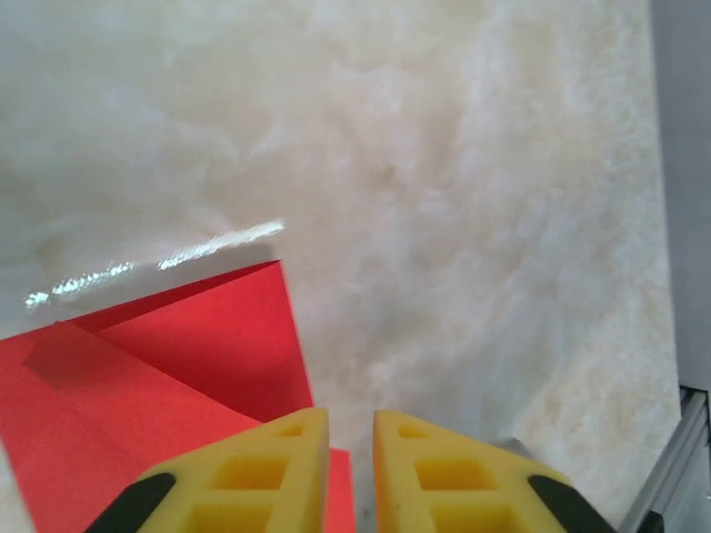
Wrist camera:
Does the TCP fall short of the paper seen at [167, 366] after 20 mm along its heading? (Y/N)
Y
